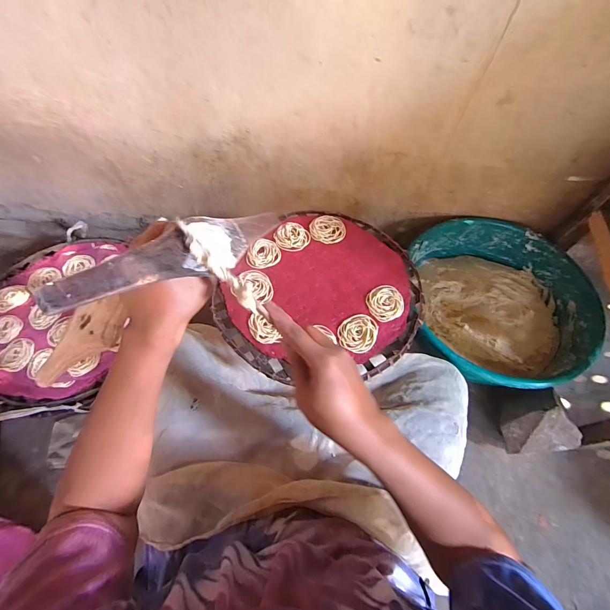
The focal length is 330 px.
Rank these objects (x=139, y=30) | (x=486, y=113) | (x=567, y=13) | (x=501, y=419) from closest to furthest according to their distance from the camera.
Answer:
(x=567, y=13), (x=139, y=30), (x=486, y=113), (x=501, y=419)

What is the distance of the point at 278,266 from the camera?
656 mm

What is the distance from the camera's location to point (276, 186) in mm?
837

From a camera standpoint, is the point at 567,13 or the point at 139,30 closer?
the point at 567,13

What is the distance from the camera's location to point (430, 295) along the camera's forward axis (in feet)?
2.713

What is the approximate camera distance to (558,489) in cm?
70.9

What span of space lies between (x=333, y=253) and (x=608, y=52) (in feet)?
1.813

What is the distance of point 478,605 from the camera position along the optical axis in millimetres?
285

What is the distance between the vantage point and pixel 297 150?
2.487 ft

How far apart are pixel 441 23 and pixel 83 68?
0.645 meters

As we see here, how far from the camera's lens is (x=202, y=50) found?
0.594 meters

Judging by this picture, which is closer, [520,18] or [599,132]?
[520,18]

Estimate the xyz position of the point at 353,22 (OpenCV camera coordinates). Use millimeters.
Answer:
(79, -460, 545)

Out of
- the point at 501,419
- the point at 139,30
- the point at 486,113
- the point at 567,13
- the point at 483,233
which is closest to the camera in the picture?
the point at 567,13

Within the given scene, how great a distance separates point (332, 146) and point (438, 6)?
28.7 cm

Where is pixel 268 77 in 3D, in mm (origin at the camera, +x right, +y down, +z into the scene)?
(-68, -422, 621)

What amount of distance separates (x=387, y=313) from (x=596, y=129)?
1.837 ft

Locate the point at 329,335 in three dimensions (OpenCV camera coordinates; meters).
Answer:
(0.043, 0.052, 0.578)

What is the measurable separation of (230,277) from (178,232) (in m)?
0.065

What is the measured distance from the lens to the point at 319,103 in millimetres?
658

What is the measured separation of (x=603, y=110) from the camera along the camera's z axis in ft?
2.049

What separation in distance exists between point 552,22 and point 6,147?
45.53 inches
